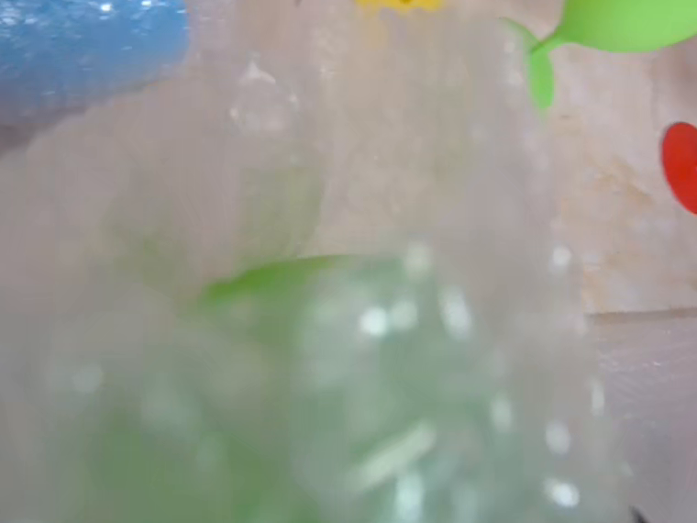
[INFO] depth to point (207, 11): 27cm
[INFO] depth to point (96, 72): 27cm
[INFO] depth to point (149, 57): 28cm
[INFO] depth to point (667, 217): 48cm
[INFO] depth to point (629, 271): 45cm
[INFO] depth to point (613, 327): 44cm
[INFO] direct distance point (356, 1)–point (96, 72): 19cm
